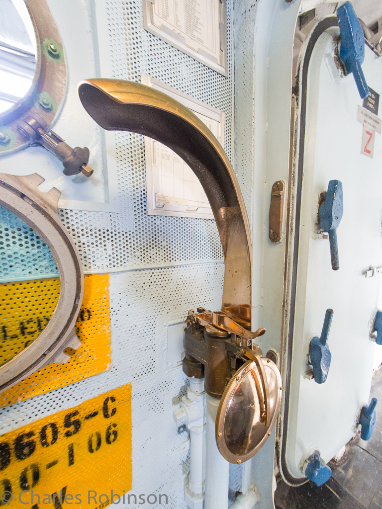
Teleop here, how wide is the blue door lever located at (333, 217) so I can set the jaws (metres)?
0.058 meters

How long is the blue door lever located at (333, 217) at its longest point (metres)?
0.230 meters

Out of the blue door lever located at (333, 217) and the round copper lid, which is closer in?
The round copper lid

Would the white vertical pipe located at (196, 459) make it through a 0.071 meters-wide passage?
Yes

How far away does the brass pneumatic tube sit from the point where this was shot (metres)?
0.446 meters

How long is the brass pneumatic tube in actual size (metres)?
0.468 meters

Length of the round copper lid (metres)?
0.207 meters

